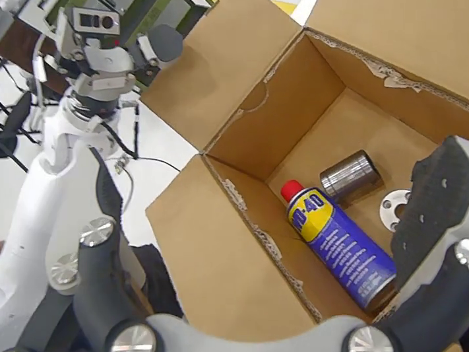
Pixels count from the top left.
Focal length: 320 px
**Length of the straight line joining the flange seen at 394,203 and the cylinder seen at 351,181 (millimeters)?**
Around 61mm, point to point.

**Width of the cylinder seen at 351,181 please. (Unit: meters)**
Maybe 0.08m.

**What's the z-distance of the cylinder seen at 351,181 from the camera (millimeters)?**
That's 428mm.

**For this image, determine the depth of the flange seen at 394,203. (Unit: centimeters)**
40cm from the camera.

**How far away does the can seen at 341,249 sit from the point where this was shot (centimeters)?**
38cm, roughly.

